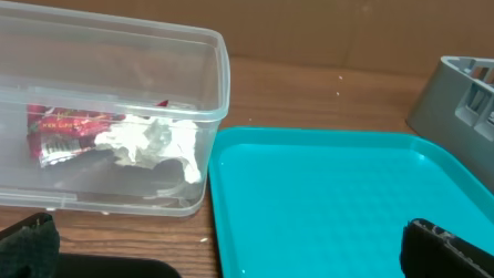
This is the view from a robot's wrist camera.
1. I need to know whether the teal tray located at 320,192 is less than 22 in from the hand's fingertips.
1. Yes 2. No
1
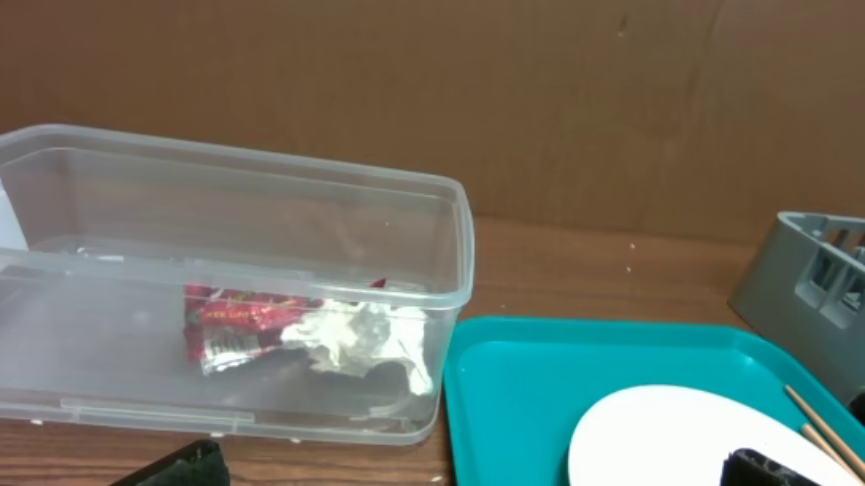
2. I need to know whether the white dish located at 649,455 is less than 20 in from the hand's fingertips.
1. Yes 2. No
1
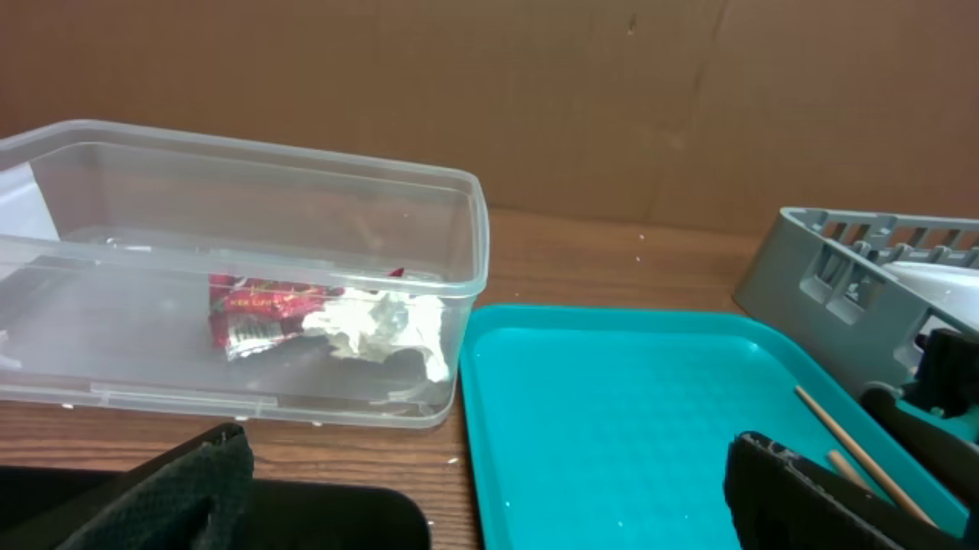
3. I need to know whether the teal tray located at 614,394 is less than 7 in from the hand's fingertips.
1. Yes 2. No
2
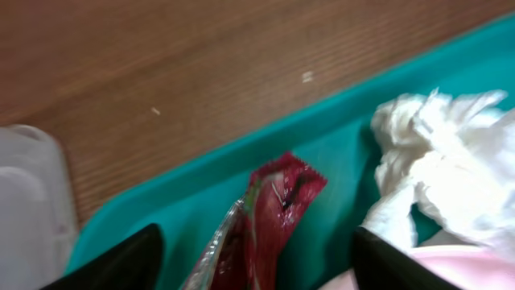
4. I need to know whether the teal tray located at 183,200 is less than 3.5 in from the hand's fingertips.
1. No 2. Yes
2
